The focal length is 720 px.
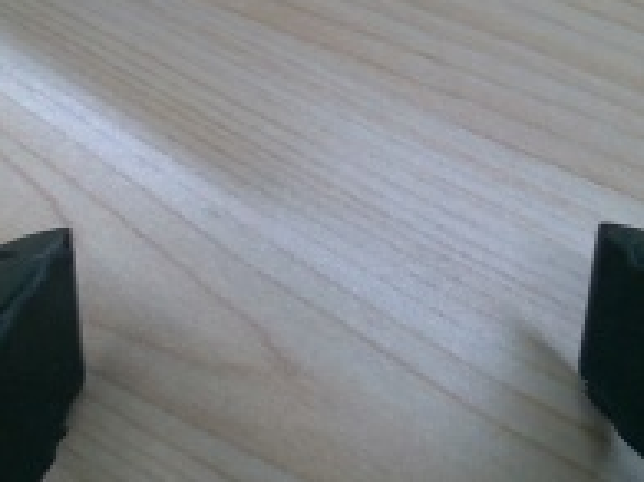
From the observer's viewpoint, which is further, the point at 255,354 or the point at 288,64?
the point at 288,64

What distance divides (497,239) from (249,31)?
0.061m

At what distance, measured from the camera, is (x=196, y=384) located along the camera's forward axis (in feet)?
0.347

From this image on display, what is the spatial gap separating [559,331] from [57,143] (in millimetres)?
89

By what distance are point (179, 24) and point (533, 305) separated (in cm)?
8.2

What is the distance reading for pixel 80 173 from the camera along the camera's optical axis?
11.9 centimetres

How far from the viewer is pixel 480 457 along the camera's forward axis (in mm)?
105

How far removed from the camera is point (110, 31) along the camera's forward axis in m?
0.134

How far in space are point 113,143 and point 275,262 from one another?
0.036 metres

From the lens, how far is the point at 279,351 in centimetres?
10.9

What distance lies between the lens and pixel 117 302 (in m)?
0.110

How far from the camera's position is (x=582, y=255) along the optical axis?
12.1 centimetres

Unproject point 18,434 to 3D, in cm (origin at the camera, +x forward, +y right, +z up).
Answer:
(7.1, -3.1, -2.0)

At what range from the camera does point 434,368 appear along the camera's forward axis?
0.110 m

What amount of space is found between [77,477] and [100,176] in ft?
0.160

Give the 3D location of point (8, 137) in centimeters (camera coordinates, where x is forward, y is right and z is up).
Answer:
(12.1, -5.5, 1.8)

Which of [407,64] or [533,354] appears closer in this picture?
[533,354]

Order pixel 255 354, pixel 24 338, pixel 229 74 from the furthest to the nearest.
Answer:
pixel 229 74, pixel 255 354, pixel 24 338

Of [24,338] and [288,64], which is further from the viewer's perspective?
[288,64]

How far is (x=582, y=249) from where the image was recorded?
0.400ft

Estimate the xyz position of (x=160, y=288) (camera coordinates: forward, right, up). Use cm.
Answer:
(11.2, -2.6, -0.8)

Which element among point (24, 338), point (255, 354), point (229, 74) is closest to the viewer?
point (24, 338)

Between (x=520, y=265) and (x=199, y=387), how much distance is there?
5.5 centimetres
